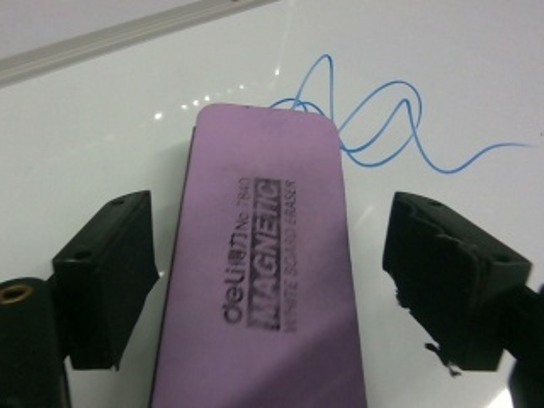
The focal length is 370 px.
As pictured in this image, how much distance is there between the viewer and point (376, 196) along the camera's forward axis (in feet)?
0.514

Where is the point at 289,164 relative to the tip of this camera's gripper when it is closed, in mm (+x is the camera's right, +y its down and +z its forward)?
(7, -21, 7)

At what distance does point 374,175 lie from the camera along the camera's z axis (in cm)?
16.2

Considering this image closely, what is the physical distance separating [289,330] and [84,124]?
0.123m

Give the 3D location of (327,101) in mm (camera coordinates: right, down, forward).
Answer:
(26, -50, 182)

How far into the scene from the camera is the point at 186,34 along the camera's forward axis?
0.629 feet

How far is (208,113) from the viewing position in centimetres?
12.6

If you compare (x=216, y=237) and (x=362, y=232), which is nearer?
(x=216, y=237)

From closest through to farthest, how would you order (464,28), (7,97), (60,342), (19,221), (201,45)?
(60,342) → (19,221) → (7,97) → (201,45) → (464,28)

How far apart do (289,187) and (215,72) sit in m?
0.095

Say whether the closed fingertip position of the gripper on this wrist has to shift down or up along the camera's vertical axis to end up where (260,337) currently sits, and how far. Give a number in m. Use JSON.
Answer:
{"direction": "down", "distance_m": 0.025}

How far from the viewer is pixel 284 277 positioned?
9.9cm

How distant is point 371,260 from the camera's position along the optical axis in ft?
0.462

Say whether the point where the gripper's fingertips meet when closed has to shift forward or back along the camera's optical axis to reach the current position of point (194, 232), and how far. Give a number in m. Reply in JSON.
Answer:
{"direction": "back", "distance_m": 0.019}

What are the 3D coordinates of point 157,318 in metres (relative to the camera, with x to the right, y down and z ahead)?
(-0.036, 0.036, 0.114)

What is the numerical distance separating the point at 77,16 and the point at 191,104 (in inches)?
4.07

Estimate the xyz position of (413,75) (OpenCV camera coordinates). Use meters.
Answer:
(0.074, -0.068, 0.202)

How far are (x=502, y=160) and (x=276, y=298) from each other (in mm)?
140

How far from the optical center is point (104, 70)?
170mm

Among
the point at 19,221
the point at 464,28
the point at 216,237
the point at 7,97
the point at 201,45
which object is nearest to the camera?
the point at 216,237

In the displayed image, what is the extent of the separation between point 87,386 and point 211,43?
16.5cm

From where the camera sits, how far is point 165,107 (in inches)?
6.45

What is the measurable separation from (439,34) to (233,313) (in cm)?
21.4

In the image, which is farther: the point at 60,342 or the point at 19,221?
the point at 19,221

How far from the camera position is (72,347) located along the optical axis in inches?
2.64

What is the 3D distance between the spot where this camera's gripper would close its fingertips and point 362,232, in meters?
0.049
